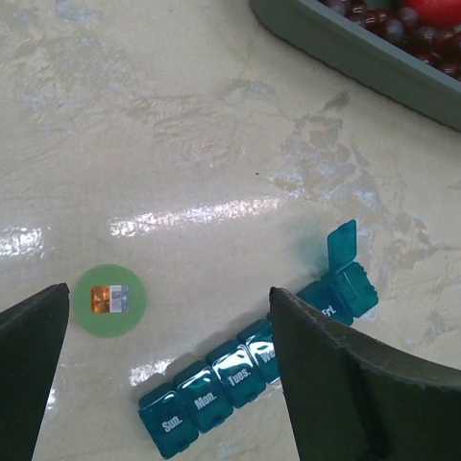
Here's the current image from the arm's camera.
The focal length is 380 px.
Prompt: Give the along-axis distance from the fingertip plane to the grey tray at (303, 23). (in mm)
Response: ~227 mm.

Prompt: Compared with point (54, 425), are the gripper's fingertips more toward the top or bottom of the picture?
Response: Top.

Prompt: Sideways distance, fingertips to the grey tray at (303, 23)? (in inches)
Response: Right by 3.8 in.

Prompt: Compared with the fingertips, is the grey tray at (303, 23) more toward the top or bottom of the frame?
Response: Top.

